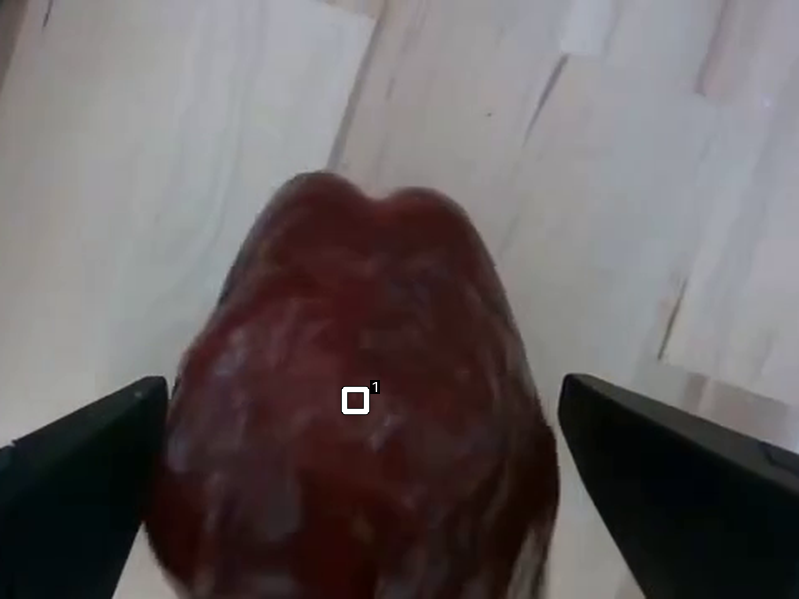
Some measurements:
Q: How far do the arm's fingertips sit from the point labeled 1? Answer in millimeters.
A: 39 millimetres
